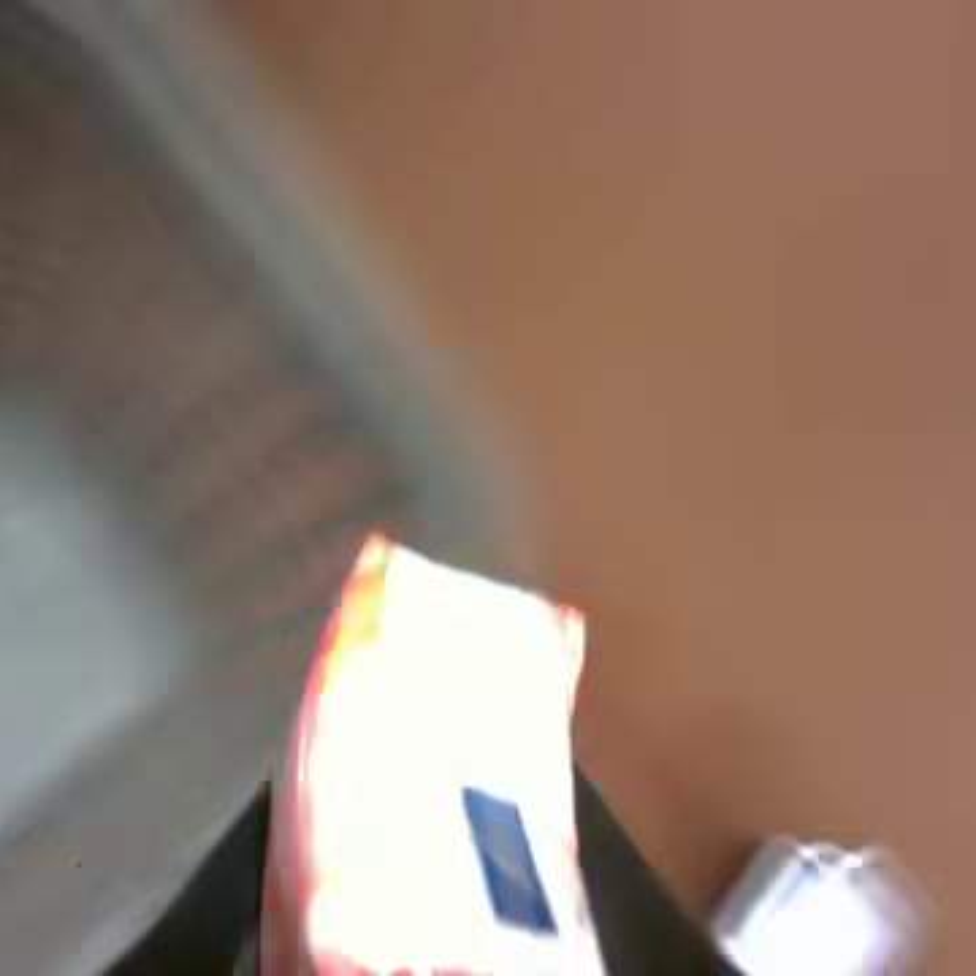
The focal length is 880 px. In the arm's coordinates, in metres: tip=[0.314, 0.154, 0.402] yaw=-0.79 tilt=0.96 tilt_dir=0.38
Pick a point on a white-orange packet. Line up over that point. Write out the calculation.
White-orange packet: at (429, 719)
Where the gripper would land: (18, 842)
Error right in the picture ≈ -0.014 m, ignoring height (the point only appears right of the landing spot because of the viewpoint)
Error up in the picture ≈ 0.004 m
Picture right, in the arm's axes = (cos(yaw), sin(yaw)) = (cos(-0.79), sin(-0.79)) = (0.704, -0.710)
Picture up, in the arm's axes = (-sin(yaw), cos(yaw)) = (0.710, 0.704)
Move = error right * picture right + error up * picture up = -0.014 * (0.704, -0.710) + 0.004 * (0.710, 0.704) = (-0.007, 0.013) m
Goal = tip + move = (0.314, 0.154) + (-0.007, 0.013) = (0.307, 0.167) m
Length of the move = sqrt((-0.007)^2 + 0.013^2) = 0.015 m
Already lined up (within 0.02 m)? 0.015 < 0.02, so yes
